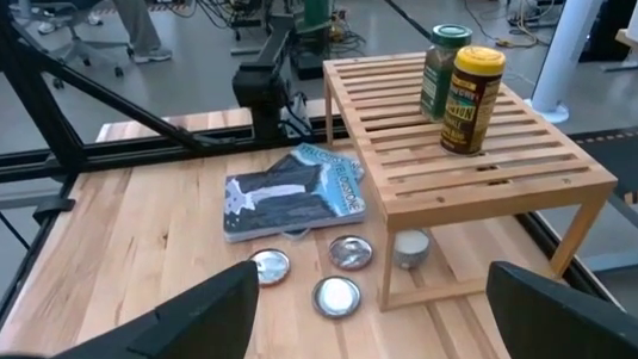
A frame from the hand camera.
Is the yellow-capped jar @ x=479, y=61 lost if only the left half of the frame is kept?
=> yes
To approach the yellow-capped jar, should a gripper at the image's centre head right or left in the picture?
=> right
